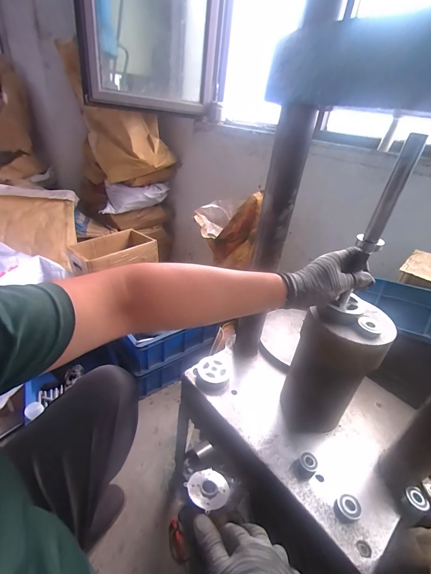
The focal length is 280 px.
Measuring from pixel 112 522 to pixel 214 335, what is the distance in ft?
2.326

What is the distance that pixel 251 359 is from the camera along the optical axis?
740mm

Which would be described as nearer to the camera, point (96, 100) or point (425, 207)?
point (425, 207)

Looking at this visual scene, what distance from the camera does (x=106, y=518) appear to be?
2.463ft

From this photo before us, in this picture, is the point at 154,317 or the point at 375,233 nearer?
the point at 154,317

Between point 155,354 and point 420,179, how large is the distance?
103.0 centimetres

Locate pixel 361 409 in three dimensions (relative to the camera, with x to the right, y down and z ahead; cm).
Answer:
(33.8, 28.3, 65.2)

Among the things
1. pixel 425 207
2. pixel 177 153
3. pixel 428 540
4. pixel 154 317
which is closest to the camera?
pixel 154 317

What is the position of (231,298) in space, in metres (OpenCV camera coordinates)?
(0.024, 0.017, 0.410)

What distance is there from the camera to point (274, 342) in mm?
785

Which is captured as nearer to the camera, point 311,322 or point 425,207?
point 311,322

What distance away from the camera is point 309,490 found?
1.629 ft

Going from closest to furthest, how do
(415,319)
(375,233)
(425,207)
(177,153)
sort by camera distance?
(375,233), (415,319), (425,207), (177,153)

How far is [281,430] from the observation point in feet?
1.913

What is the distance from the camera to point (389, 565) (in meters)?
0.502

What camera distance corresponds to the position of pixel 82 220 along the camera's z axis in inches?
68.75

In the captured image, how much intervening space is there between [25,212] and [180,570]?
1.713m

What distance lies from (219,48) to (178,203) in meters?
0.809

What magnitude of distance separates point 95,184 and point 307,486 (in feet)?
6.411

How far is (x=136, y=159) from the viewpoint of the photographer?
1519 millimetres

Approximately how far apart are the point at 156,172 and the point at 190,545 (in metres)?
1.591

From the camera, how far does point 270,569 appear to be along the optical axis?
317mm

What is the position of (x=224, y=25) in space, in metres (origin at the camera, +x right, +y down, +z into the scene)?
(0.039, -1.194, 1.289)
